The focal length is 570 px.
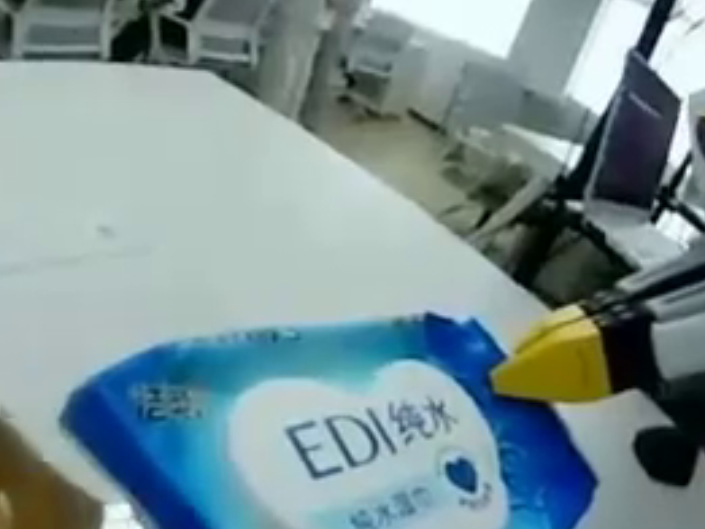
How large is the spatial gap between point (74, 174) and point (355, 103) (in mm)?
4351

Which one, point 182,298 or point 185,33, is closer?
point 182,298

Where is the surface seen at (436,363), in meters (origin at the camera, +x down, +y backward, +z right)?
(0.037, -0.216, 0.033)

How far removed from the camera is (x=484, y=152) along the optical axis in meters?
2.48

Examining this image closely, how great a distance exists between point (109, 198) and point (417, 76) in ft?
15.41

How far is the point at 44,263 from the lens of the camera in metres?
0.40

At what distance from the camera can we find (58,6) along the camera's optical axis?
6.803 feet

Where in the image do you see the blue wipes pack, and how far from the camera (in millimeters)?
(357,484), 145 millimeters

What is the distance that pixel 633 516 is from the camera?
1.383 feet

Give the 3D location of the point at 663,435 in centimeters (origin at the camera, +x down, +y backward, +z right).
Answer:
(16.9, -53.1, 34.4)

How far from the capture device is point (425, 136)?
475.7 cm

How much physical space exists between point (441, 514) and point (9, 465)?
158mm

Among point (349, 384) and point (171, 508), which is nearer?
point (171, 508)

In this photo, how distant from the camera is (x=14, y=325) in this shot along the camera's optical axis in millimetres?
331

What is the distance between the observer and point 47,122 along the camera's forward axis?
0.62m

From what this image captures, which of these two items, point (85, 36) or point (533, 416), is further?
point (85, 36)

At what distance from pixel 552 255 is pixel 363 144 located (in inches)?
117.18

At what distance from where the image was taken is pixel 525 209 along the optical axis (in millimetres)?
2213
